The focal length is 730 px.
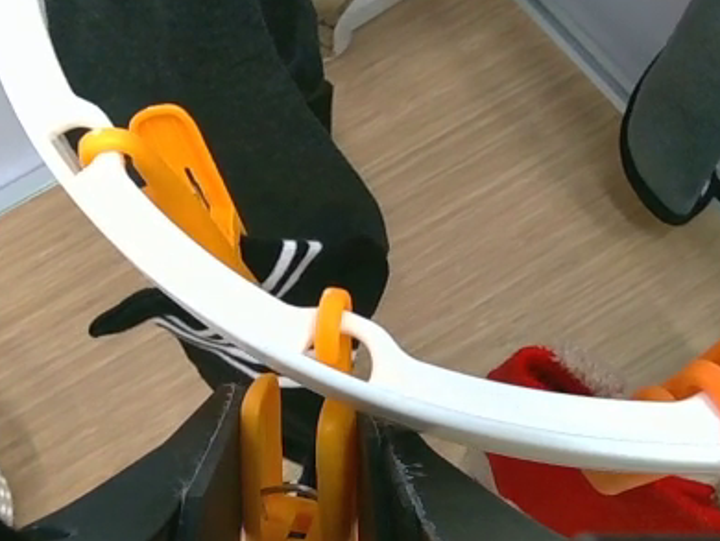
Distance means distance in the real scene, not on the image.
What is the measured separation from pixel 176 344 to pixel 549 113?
1.123 ft

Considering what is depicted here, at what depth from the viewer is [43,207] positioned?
59.6 centimetres

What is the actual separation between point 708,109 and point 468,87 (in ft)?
0.727

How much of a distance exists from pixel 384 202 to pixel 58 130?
44.4 cm

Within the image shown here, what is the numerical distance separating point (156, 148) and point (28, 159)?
1.766 feet

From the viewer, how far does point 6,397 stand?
20.66 inches

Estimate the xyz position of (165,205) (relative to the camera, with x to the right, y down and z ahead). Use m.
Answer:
(-0.038, -0.013, 0.141)

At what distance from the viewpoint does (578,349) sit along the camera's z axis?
0.505m

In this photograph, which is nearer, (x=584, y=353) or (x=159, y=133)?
(x=159, y=133)

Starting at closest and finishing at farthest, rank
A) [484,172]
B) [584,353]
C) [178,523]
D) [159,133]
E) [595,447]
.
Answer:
[178,523] < [595,447] < [159,133] < [584,353] < [484,172]

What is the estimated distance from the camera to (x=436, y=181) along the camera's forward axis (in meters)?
0.573

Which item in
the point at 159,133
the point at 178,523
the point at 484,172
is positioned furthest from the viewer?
the point at 484,172

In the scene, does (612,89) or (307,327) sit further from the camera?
(612,89)

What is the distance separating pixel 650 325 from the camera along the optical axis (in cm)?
50.9

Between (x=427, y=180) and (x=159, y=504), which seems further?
(x=427, y=180)

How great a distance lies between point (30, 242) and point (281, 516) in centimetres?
52.7

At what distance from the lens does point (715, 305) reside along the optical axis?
0.511m

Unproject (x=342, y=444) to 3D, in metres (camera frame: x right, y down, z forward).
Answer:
(-0.003, 0.029, 0.120)

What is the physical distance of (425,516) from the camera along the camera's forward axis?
0.272 feet

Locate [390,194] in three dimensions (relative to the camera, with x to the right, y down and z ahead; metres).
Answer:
(0.023, -0.058, 0.571)

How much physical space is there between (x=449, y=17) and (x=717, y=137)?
0.278m

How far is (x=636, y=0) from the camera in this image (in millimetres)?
579

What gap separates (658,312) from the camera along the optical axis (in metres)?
0.512
